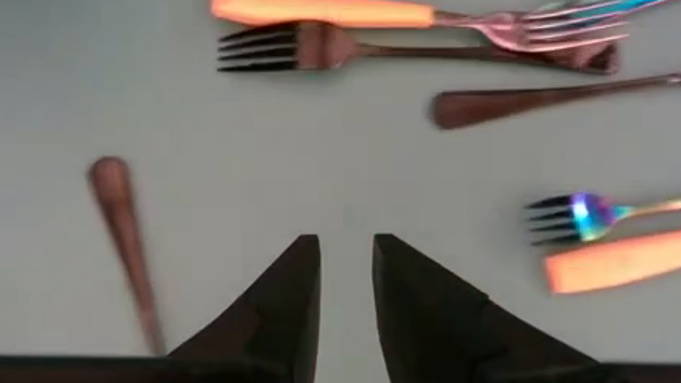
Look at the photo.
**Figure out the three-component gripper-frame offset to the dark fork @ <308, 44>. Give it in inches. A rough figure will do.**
left by 0, up by 1 and forward by 6

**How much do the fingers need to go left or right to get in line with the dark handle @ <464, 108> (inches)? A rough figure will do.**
right by 3

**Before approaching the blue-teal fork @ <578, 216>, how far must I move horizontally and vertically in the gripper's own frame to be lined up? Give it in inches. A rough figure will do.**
right by 5 and down by 2

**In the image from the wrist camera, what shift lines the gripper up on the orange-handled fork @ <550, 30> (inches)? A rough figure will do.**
right by 5 and up by 1

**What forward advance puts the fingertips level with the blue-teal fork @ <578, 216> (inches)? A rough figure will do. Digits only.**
5

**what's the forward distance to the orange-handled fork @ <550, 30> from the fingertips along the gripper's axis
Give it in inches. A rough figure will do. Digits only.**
7

